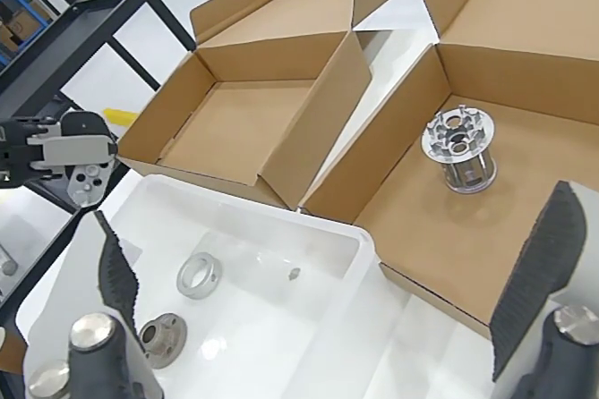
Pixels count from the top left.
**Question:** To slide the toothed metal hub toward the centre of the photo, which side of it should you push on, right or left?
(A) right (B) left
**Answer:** (A) right

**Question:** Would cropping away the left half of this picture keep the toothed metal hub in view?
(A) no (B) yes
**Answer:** (B) yes

